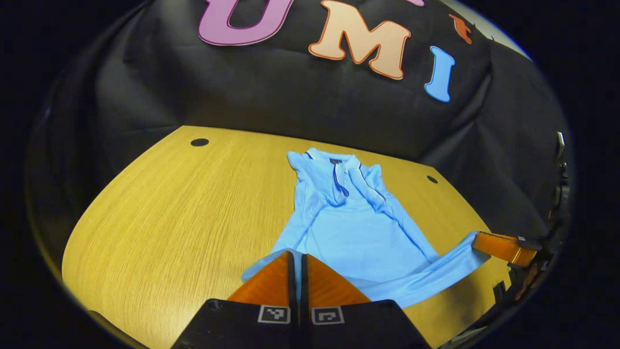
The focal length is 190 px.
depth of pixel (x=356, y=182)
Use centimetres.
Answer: 42.7 centimetres.
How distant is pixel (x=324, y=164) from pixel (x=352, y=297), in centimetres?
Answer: 40.5 centimetres.
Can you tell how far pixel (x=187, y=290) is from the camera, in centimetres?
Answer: 14.6 centimetres.
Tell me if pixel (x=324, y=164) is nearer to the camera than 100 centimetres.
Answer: Yes.
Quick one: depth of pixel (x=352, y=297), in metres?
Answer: 0.078 metres.
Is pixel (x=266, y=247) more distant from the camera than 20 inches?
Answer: No.
